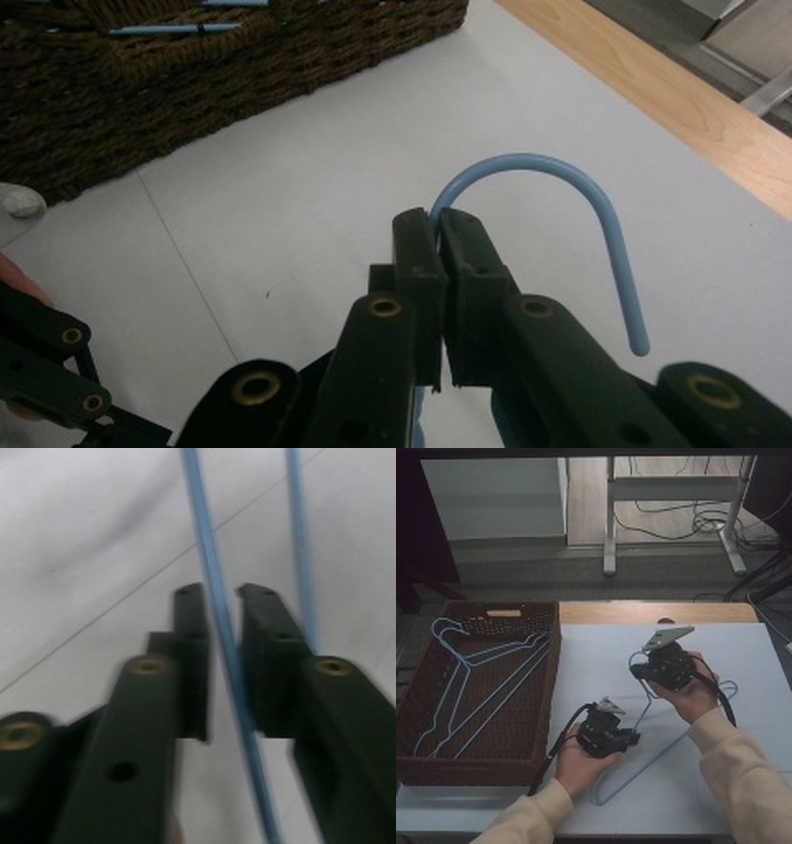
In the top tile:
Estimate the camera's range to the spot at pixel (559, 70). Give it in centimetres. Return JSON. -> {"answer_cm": 29.8}
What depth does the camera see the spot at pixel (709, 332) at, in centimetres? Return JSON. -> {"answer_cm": 20.9}
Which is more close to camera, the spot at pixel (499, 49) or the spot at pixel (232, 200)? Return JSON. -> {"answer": "spot at pixel (232, 200)"}
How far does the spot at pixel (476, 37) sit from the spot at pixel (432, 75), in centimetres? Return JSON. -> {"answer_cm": 5.6}
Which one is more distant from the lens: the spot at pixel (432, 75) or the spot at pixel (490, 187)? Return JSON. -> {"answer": "spot at pixel (432, 75)"}
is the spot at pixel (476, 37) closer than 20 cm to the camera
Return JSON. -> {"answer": false}
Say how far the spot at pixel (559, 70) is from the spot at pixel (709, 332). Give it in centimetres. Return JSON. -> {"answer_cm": 19.7}
